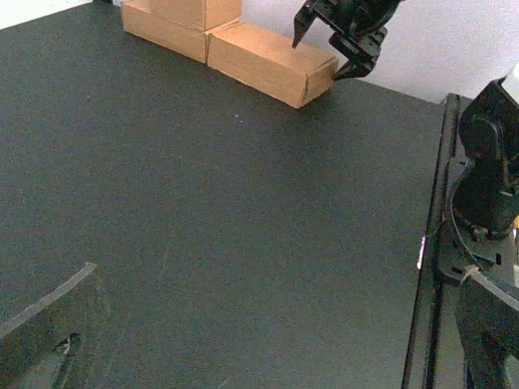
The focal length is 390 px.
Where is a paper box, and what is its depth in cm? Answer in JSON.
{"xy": [272, 64], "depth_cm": 55.9}
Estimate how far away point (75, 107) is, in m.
0.488
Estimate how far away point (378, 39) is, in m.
0.514
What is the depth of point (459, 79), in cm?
65.0
